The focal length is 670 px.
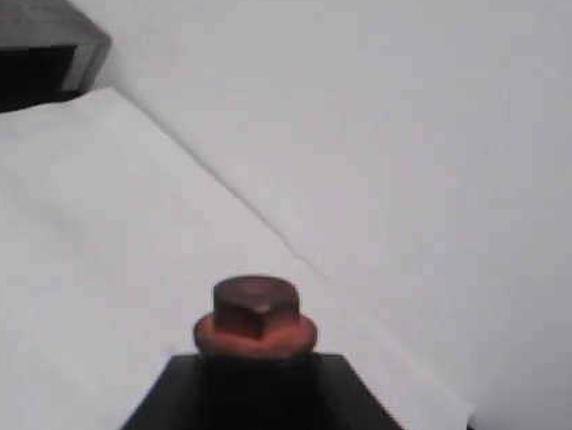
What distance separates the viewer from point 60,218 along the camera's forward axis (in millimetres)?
624

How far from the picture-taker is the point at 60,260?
1.916ft

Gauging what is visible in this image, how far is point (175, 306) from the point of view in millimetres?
621

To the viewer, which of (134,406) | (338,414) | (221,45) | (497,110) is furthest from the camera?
(221,45)

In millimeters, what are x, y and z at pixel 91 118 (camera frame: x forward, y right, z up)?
(780, -228, 113)

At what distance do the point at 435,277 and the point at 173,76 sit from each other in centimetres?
37.2

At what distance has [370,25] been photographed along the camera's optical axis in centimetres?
66.8

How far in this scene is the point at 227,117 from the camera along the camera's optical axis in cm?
76.8

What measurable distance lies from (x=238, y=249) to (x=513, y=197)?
0.941 ft

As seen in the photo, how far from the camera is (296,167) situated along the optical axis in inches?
29.58

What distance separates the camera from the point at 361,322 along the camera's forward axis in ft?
2.53

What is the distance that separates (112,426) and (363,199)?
0.36 metres

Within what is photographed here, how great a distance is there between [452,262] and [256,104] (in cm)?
26.9

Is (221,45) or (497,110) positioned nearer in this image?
(497,110)

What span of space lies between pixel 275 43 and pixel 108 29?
0.22m

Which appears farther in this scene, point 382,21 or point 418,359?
point 418,359

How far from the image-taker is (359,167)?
28.34 inches

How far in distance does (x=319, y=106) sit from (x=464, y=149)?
15.5 centimetres

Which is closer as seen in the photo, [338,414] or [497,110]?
[338,414]

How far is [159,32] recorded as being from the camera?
0.77 metres

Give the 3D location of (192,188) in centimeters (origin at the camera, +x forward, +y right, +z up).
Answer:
(78.6, -11.0, 3.1)

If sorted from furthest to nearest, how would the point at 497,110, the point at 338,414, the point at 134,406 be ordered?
the point at 497,110
the point at 134,406
the point at 338,414

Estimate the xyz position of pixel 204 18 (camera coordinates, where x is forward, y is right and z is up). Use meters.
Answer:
(0.741, -0.089, 0.215)
